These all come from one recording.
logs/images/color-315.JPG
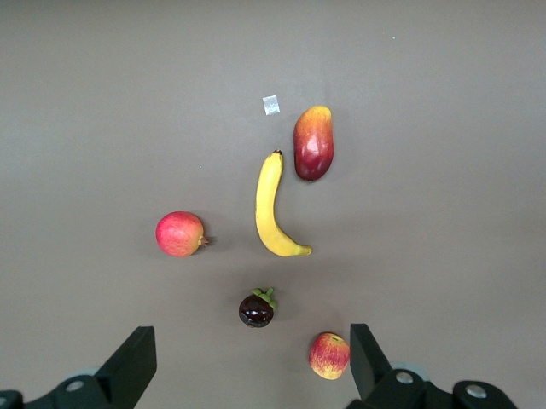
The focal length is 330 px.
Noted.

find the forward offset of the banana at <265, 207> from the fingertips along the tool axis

The approach depth from the fingertips to the banana at <265, 207> is about 0.392 m.

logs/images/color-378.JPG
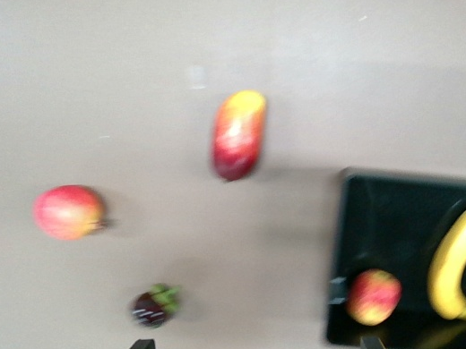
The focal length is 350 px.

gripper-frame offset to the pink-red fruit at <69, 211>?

In the end effector's own frame, reaching the pink-red fruit at <69, 211> takes a move of 0.282 m left, 0.040 m up and 0.313 m forward.

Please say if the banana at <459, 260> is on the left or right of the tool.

The banana at <459, 260> is positioned to the gripper's right.

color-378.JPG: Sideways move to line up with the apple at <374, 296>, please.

The arm's lateral step to align the jaws with the apple at <374, 296> is 0.140 m right.

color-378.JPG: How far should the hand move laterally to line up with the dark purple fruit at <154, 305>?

Compared with the fingertips, the dark purple fruit at <154, 305> sits off to the side by 0.186 m left.

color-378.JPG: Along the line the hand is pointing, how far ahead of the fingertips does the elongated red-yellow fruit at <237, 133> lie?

Counting only the direction the gripper points, the elongated red-yellow fruit at <237, 133> is ahead of the jaw tips by 0.286 m.

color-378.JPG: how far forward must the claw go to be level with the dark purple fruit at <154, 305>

The approach-axis offset between the TCP and the dark purple fruit at <154, 305> is 0.358 m.

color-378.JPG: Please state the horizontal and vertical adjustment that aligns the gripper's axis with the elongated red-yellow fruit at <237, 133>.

Lining the jaws up with the elongated red-yellow fruit at <237, 133> requires a translation of 0.046 m left and 0.140 m up.

